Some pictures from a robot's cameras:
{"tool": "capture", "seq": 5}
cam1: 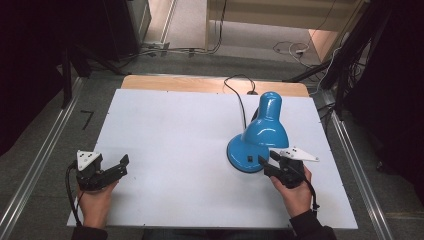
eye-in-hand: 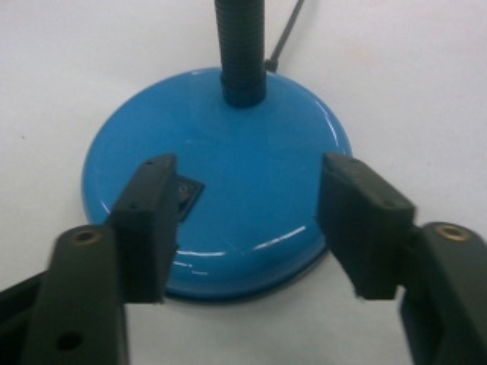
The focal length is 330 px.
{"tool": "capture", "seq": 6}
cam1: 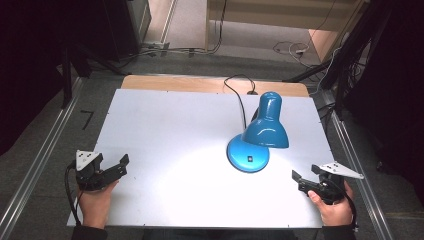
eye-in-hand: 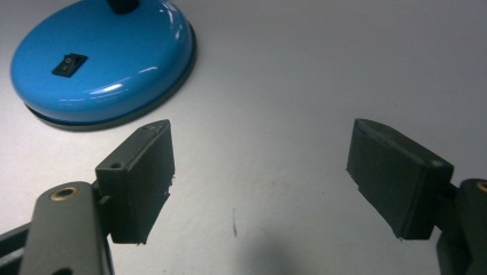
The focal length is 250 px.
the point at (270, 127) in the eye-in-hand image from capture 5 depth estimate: 6.6 inches
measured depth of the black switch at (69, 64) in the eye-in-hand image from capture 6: 6.8 inches
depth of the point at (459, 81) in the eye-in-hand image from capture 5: 8.7 inches
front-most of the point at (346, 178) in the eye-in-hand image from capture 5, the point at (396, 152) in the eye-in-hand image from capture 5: The point at (346, 178) in the eye-in-hand image from capture 5
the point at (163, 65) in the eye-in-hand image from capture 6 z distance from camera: 6.9 inches
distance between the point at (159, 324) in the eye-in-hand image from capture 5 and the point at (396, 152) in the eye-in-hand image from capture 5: 6.0 inches
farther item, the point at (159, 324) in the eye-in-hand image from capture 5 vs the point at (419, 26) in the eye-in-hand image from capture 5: The point at (419, 26) in the eye-in-hand image from capture 5
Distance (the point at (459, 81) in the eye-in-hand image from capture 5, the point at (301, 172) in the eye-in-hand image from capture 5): 5.7 inches
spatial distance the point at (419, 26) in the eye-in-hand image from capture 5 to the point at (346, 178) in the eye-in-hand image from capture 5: 9.1 inches
